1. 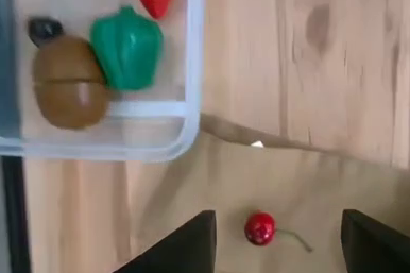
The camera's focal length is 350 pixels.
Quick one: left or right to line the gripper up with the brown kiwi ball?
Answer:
left
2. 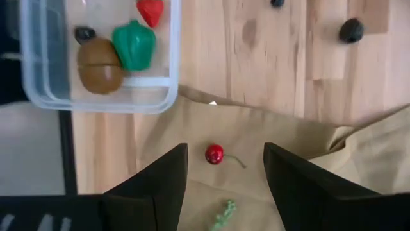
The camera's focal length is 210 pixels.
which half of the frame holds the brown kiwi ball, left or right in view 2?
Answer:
left
